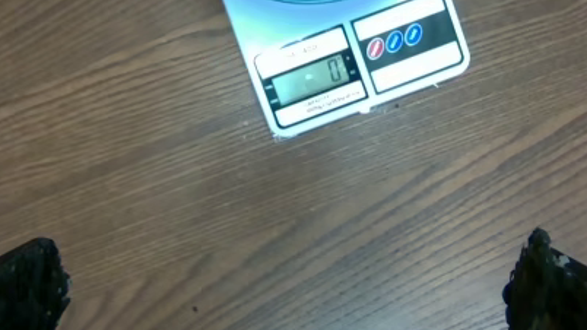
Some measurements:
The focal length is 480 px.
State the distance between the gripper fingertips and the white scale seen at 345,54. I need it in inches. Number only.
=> 9.9
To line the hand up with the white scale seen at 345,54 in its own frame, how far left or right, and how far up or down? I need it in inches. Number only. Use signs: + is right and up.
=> [1.4, -1.9]
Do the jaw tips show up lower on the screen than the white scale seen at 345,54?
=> yes
